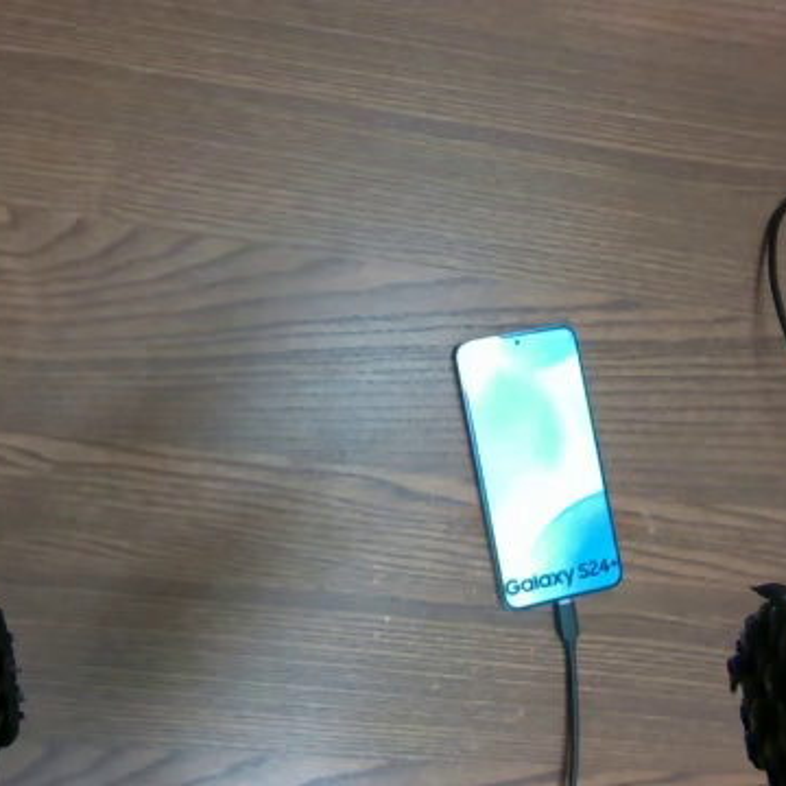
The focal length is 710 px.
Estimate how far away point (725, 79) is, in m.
0.46
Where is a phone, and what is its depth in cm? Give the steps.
Pixel: (546, 511)
Edges: (511, 332), (565, 600)
Apparent size = √((565 − 511)² + (600 − 332)²) = 273 px
True size ≈ 15.9 cm
Distance from the camera = focal length × true size / apparent size = 710 × 15.9 / 273 = 41.4 cm
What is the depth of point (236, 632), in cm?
39.2
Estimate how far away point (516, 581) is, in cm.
41.0
